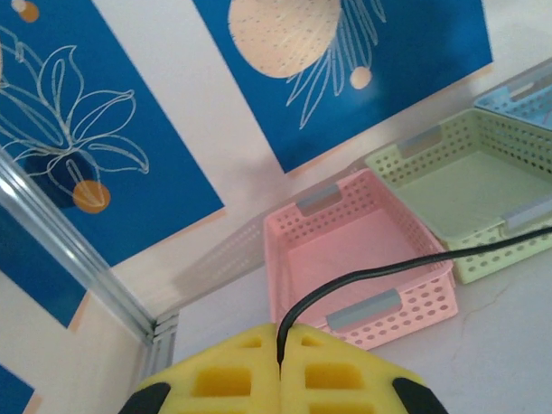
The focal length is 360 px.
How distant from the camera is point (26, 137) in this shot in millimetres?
554

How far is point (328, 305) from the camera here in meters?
0.503

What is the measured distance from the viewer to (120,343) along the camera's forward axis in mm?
641

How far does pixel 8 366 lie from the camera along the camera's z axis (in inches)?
16.83

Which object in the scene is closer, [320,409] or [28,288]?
[320,409]

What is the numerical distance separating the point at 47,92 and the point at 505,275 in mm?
677

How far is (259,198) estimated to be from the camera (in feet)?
2.154

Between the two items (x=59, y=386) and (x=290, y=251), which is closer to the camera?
(x=59, y=386)

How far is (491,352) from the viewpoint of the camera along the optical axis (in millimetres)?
350

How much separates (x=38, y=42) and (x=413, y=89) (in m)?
0.591

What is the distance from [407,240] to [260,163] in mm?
277

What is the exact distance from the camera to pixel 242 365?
72mm

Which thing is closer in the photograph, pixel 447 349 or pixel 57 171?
pixel 447 349

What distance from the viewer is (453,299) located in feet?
1.265

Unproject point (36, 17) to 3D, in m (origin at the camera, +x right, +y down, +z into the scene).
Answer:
(-0.334, -0.265, 0.494)

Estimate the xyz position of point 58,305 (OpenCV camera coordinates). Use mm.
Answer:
(-340, 153, 549)

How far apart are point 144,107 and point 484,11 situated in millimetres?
578
